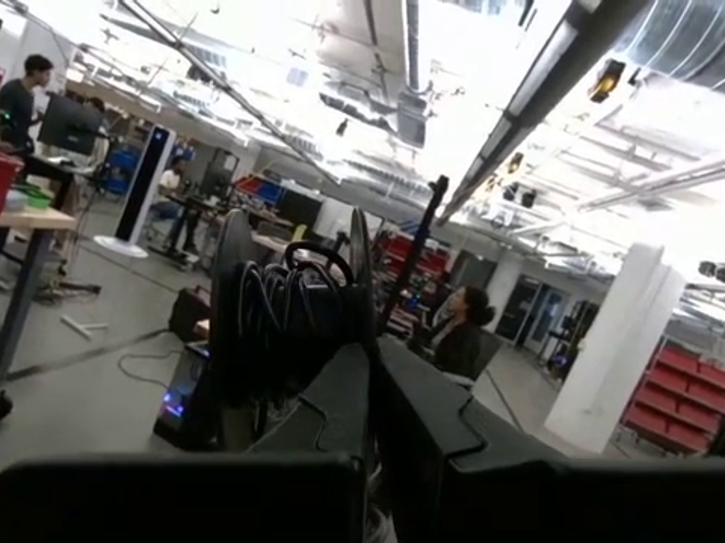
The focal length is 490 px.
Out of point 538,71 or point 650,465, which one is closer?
point 650,465

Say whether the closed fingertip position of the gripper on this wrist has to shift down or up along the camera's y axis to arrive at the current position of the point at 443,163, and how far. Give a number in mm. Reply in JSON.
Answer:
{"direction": "up", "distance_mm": 1254}

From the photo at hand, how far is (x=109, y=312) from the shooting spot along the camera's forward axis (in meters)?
3.806

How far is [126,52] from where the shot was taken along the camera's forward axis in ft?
17.187

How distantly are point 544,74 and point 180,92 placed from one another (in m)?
4.527

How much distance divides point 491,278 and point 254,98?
349.5 cm

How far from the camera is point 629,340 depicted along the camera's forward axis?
17.018ft

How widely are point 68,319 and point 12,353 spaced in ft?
4.746

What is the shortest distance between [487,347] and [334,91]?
336.3 centimetres

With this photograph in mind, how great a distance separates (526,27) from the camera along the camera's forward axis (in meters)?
2.506

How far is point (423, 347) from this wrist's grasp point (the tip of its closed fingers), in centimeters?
343.1

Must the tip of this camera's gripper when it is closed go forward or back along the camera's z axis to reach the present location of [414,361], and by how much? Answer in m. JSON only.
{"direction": "back", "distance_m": 0.019}

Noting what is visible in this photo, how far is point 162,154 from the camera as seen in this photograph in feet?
11.353

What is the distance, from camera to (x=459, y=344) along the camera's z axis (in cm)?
341.7

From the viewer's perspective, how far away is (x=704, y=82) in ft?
7.898

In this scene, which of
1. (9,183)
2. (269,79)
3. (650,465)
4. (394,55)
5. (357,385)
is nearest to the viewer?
(650,465)

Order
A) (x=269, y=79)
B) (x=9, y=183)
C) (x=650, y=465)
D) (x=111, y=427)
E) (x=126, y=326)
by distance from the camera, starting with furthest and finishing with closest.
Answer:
1. (x=269, y=79)
2. (x=126, y=326)
3. (x=111, y=427)
4. (x=9, y=183)
5. (x=650, y=465)

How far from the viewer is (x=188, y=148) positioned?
5712mm

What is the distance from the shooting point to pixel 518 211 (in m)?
5.853

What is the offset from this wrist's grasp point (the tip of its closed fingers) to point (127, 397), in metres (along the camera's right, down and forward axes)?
(-1.374, 0.717, 2.636)

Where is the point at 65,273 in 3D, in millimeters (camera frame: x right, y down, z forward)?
(-2570, 19, 4033)

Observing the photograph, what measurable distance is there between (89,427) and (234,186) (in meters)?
3.904

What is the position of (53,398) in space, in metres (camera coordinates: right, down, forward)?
(-1.609, 0.666, 2.411)

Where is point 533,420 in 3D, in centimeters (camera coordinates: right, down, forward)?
(184.4, 161.0, 541.4)

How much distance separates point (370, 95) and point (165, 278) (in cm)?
307.2

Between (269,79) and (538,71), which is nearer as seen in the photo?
(538,71)

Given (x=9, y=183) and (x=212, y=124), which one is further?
(x=212, y=124)
